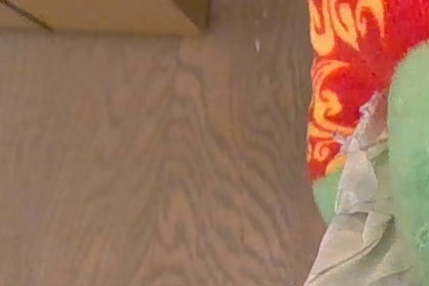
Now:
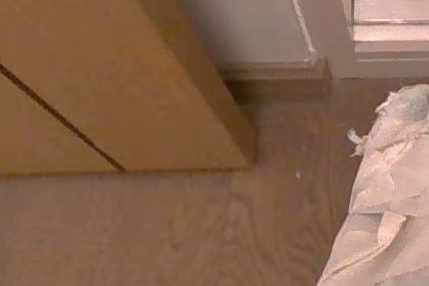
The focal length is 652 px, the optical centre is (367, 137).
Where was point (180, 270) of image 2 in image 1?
[120, 149]
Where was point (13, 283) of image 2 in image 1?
out of view
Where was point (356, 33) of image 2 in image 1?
out of view
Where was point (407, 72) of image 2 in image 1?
out of view
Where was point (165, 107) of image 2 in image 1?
out of view
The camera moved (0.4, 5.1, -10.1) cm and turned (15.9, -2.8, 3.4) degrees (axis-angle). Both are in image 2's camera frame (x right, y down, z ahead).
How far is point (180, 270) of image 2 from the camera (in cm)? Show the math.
Match in image 1: (120, 149)
Lens distortion: small
Without the rotation = (120, 149) rotated by (-15.9, 2.8, -3.4) degrees = (152, 348)
Disparity in y = 348 - 270 = 78 px
Pixels from centre = 348 - 137 = 211 px
Depth = (focal length × move down - pixels from centre × move ahead) / disparity = (652 × 5.1 - 211 × (-10.1)) / 78 = (3325.2 - (-2131.1)) / 78 = 5456.3 / 78 = 70.0 cm
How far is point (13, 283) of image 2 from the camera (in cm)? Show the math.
Match in image 1: out of view, so can't triangulate
Depth ≈ 71.8 cm
